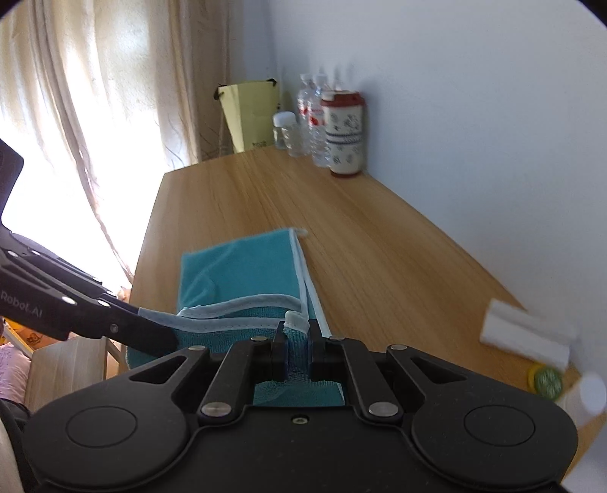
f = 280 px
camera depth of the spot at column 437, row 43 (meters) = 0.244
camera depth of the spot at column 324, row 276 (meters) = 0.321
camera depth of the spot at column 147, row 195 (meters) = 1.174
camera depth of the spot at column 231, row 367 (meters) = 0.076
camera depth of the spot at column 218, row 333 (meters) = 0.145
